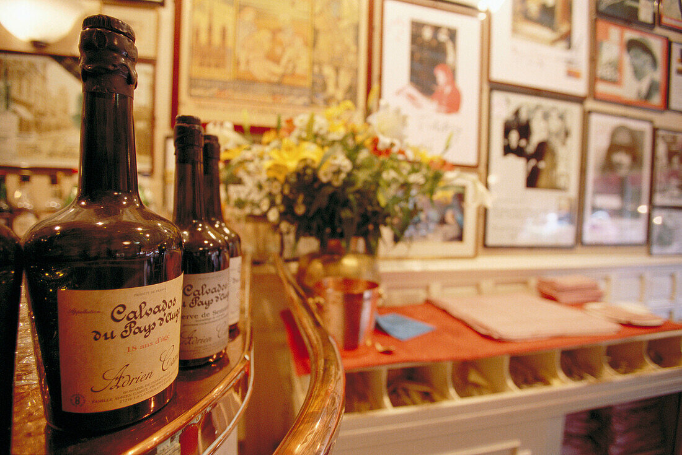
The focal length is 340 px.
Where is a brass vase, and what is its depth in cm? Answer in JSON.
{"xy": [338, 264], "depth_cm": 68.9}
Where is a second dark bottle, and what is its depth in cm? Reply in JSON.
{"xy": [199, 254], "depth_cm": 33.9}
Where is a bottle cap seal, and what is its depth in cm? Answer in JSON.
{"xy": [108, 56], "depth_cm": 25.2}
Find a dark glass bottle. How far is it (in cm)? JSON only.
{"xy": [105, 264], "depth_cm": 24.9}
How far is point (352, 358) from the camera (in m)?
0.68
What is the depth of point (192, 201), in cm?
36.5
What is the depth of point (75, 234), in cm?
24.7
